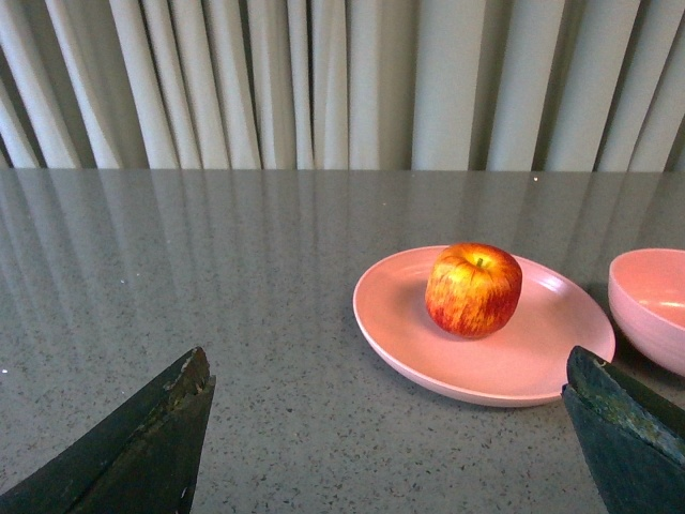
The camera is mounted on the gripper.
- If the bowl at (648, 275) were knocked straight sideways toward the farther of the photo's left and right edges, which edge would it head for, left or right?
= left
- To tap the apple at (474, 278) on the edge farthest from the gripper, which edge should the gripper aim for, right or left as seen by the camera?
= right
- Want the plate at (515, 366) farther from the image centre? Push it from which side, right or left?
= left
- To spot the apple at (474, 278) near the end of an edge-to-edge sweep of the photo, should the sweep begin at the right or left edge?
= left
